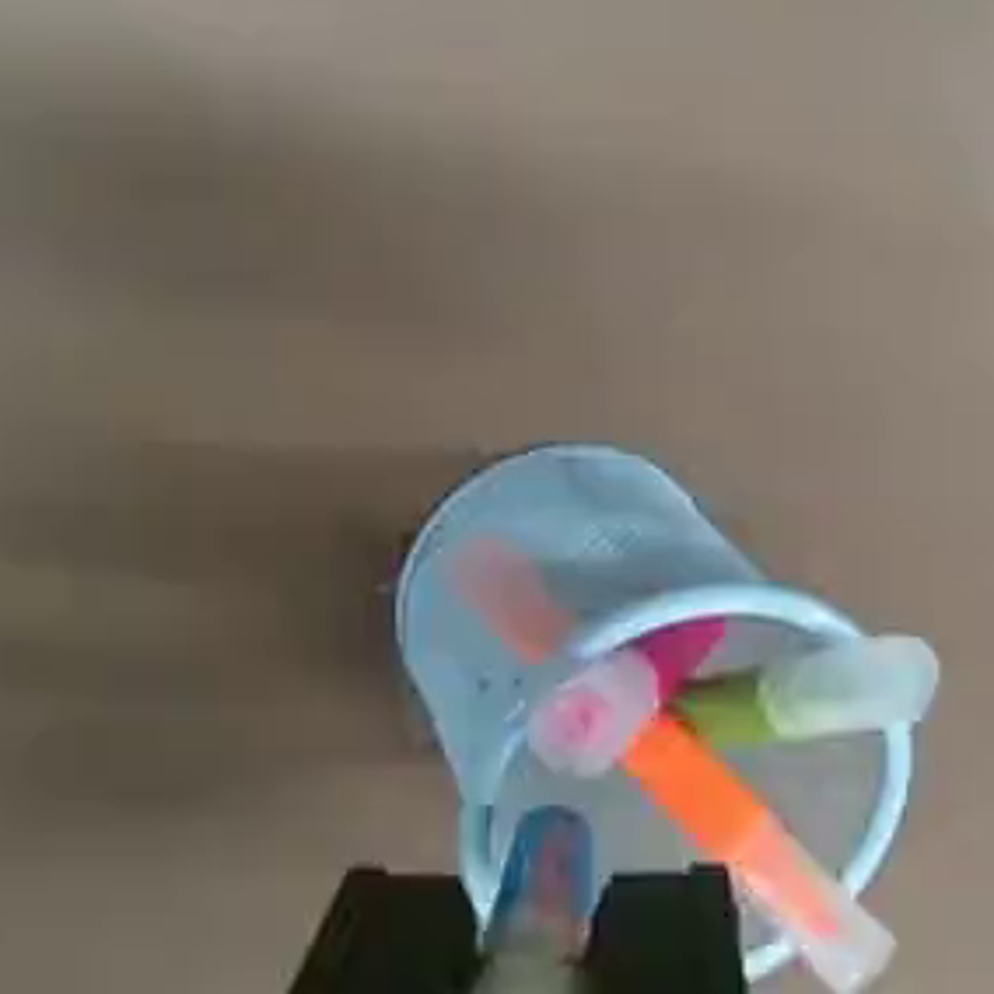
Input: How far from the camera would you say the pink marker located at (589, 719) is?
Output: 0.239m.
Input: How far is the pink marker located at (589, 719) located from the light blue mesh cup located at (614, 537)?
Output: 0.057m.
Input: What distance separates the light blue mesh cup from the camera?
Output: 0.286m.
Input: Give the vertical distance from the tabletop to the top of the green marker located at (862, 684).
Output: 0.113m.
